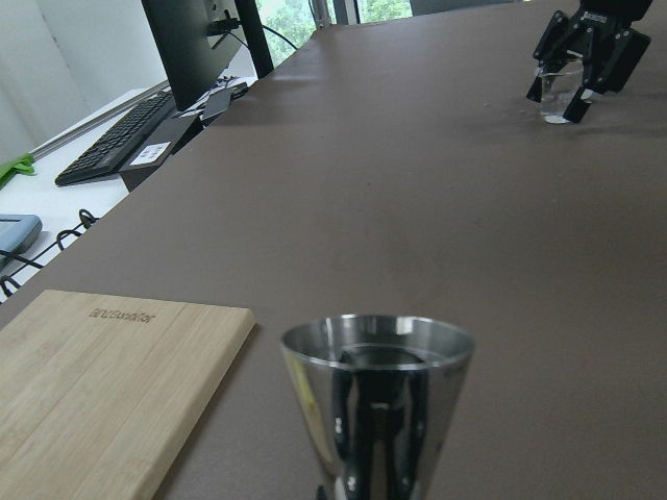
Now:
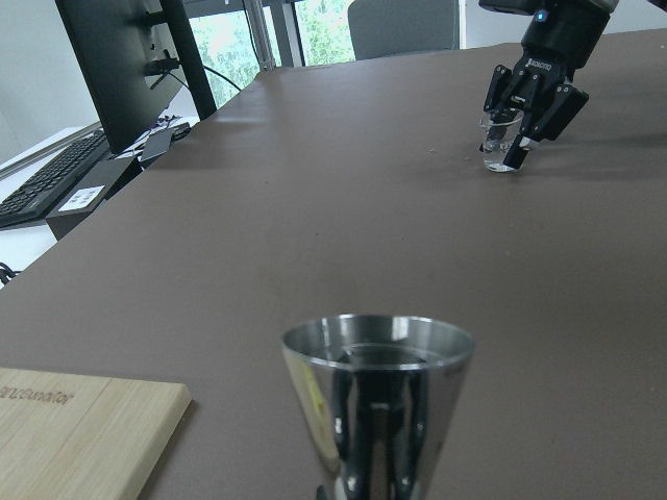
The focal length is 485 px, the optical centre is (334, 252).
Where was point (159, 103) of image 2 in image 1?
[220, 63]
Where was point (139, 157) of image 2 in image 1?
[200, 116]
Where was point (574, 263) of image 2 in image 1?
[622, 211]
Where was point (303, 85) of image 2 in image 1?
[359, 43]
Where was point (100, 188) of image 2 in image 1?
[167, 144]
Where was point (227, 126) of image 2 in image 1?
[284, 84]
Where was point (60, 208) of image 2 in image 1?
[131, 163]
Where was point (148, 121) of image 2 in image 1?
[208, 81]
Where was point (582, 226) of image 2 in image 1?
[633, 177]
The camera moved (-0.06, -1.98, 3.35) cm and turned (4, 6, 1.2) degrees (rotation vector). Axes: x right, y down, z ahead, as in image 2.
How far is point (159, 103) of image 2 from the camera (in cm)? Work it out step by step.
Same point in image 1: (220, 63)
Lens distortion: small
With the camera's turn undone = (220, 63) rotated by (-4, -6, -1.2) degrees = (165, 99)
Parallax in x = 165 - 159 = 6 px, too small to triangulate
Depth: about 95.3 cm
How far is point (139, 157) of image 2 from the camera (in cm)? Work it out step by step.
Same point in image 1: (200, 116)
Lens distortion: small
With the camera's turn undone = (200, 116) rotated by (-4, -6, -1.2) degrees = (144, 151)
Parallax in y = 151 - 157 = -6 px, too small to triangulate
Depth: about 101.7 cm
